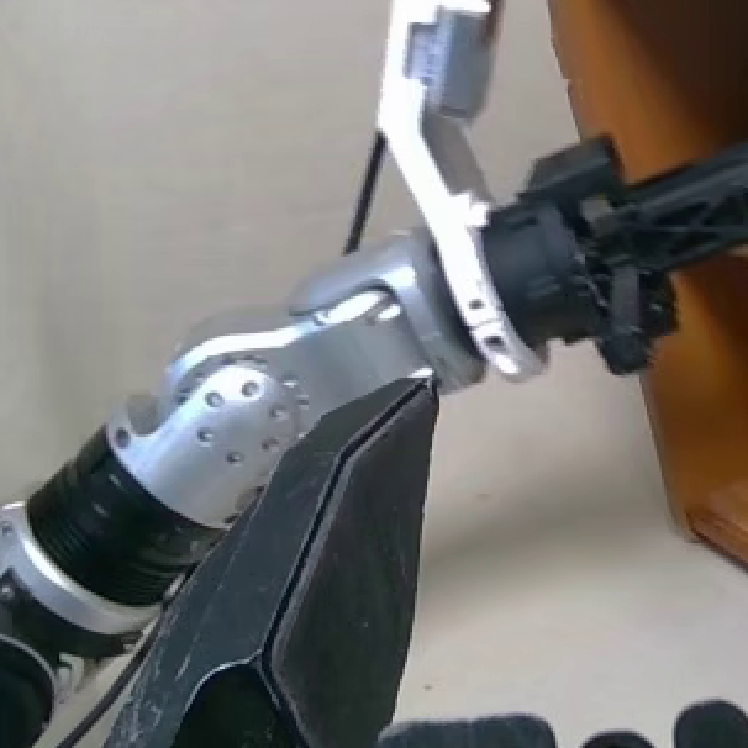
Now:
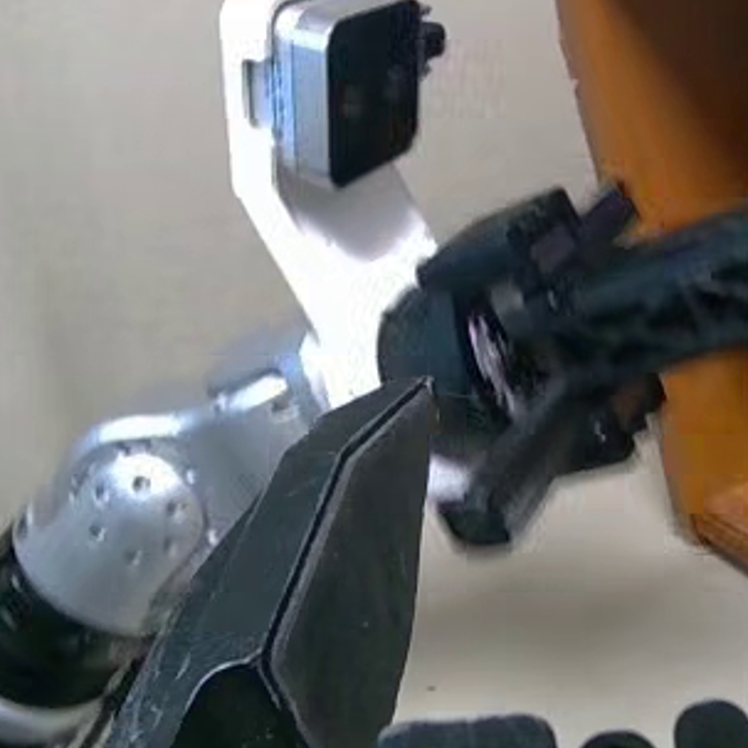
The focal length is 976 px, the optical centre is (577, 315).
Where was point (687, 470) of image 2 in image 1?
[683, 468]
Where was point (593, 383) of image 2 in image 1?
moved
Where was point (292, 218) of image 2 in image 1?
moved
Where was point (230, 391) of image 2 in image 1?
moved
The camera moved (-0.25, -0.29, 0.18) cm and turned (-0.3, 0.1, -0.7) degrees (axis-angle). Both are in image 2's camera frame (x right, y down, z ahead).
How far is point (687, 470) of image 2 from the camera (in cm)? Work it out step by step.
In image 1: (683, 468)
Lens distortion: small
Without the rotation = (683, 468) rotated by (0.3, -0.1, 0.7) degrees = (679, 464)
Disparity in x = 679 − 687 = -8 px, too small to triangulate
Estimated depth ≈ 44.7 cm
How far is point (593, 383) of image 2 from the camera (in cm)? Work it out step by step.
In image 1: it moved, so can't triangulate
Estimated depth ≈ 20.6 cm
